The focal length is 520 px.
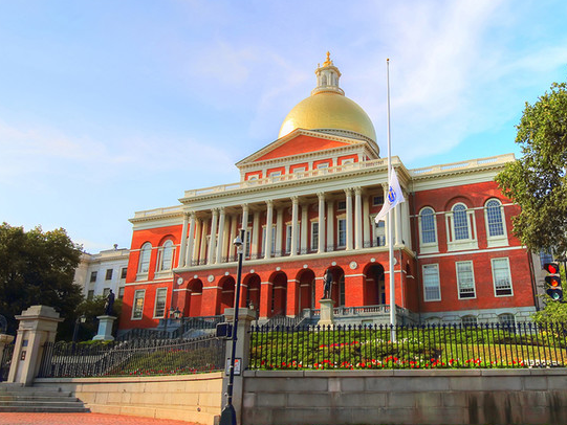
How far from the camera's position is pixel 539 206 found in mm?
22777

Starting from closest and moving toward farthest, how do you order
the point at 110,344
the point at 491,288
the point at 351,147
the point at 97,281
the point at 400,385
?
the point at 400,385 < the point at 110,344 < the point at 491,288 < the point at 351,147 < the point at 97,281

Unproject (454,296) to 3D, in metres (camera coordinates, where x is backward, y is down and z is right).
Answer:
(-39.87, 6.60, 13.35)

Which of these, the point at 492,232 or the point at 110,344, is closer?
the point at 110,344

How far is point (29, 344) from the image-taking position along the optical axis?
20301mm

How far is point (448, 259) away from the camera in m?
40.9

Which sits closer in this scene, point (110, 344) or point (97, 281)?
point (110, 344)

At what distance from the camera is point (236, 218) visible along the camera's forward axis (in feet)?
164

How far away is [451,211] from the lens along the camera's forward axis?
42.0m

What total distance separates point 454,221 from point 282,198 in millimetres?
14649

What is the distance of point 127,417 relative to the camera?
16.4 metres

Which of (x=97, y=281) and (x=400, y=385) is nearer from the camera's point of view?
(x=400, y=385)

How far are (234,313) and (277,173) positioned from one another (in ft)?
116

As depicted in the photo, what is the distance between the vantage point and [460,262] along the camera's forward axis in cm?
4049

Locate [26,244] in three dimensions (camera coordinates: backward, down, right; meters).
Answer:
(-45.96, 2.69, -21.50)

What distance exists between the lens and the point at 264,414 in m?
13.4

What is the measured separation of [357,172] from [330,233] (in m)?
5.79

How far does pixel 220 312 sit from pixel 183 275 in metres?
5.15

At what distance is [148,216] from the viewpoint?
185 feet

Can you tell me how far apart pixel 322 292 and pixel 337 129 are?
18.9 metres

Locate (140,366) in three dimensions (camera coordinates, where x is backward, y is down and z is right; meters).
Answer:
(-17.88, 5.15, -4.72)

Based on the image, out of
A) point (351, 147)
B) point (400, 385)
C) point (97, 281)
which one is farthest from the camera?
point (97, 281)

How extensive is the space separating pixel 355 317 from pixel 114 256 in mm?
45028
